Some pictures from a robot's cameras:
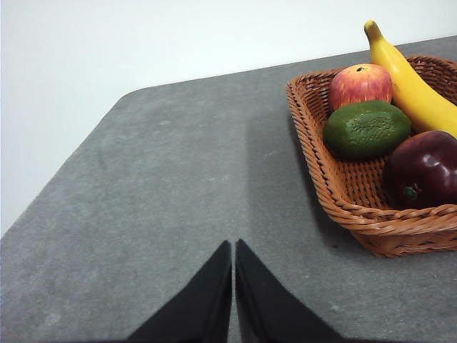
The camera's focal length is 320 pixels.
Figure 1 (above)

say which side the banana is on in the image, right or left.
right
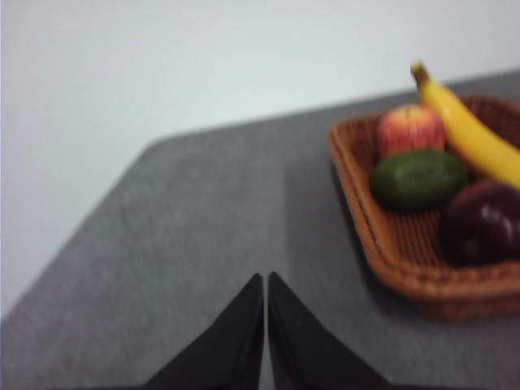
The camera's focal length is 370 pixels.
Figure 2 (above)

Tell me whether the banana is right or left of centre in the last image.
right
